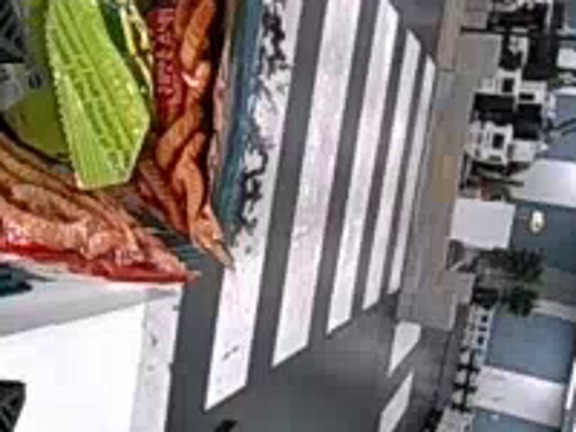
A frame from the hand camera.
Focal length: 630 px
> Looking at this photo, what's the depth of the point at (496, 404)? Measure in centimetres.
The camera is 1443.3 cm from the point at (496, 404).
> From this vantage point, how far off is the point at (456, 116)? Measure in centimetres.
It's roughly 708.6 cm from the lens.
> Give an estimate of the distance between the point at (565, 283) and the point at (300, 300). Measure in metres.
I get 12.078 m.
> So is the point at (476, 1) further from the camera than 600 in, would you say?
No.
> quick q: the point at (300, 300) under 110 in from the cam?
No.
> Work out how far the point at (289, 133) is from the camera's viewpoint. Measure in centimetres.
About 298.0 cm.
